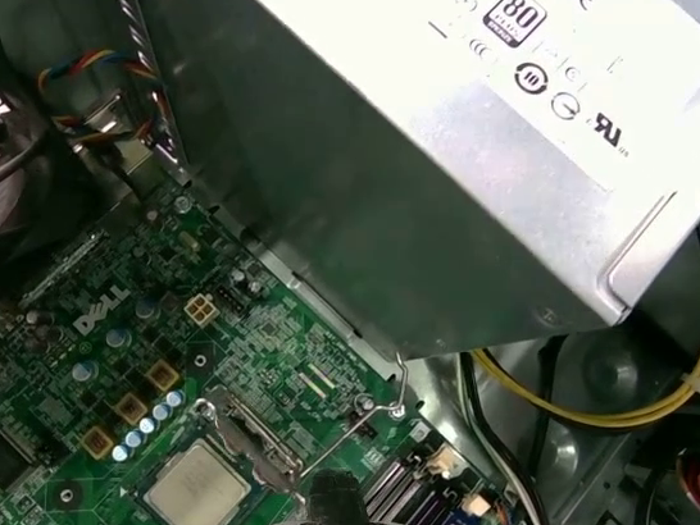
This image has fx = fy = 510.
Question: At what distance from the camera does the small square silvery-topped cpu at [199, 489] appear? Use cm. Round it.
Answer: 20 centimetres

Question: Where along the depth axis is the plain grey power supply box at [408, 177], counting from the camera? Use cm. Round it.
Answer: 10 centimetres

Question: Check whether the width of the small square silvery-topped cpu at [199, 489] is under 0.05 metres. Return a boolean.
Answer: true

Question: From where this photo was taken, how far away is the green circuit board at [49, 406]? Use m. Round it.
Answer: 0.21 metres

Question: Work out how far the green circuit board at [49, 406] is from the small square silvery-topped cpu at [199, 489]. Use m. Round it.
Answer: 0.07 metres

